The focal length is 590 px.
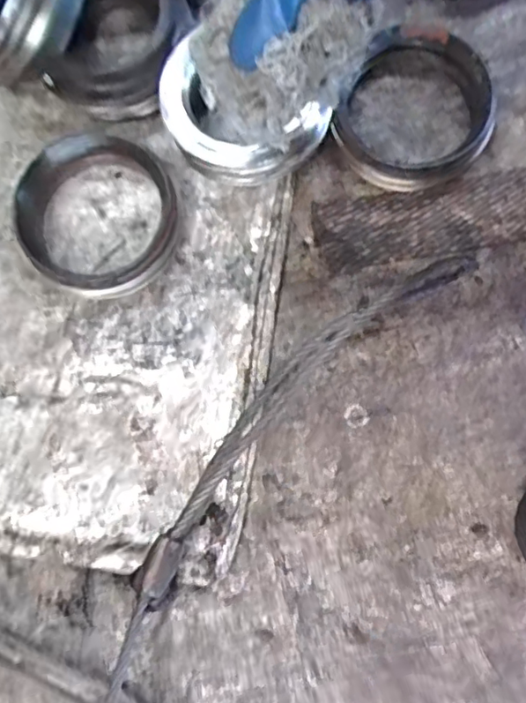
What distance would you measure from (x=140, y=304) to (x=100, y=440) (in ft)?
0.440

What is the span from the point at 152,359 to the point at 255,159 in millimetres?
204

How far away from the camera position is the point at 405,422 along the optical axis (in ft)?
1.729

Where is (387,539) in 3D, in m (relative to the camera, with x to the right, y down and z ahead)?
(0.112, 0.168, 0.507)

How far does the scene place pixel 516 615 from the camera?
0.475m

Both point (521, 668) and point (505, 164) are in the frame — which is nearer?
point (521, 668)

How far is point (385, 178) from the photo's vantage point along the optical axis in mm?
568

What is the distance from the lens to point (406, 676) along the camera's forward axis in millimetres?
476

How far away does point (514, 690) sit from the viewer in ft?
1.511

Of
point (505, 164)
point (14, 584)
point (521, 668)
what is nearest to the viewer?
point (521, 668)

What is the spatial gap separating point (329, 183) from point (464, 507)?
33.3 centimetres

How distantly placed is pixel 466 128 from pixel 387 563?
1.397 feet

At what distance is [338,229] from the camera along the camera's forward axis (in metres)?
0.580

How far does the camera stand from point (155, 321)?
0.568 meters

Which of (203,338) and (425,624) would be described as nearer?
(425,624)

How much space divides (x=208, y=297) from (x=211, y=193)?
4.16 inches

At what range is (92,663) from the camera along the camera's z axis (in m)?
0.493

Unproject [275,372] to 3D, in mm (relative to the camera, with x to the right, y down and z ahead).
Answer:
(12, 21, 546)

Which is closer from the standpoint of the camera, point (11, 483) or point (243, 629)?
point (243, 629)

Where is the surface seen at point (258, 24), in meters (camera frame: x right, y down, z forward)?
(-0.002, -0.216, 0.417)

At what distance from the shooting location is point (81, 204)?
617 millimetres

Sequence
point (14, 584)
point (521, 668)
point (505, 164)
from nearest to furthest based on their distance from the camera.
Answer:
1. point (521, 668)
2. point (14, 584)
3. point (505, 164)

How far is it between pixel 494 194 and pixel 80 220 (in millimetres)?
407
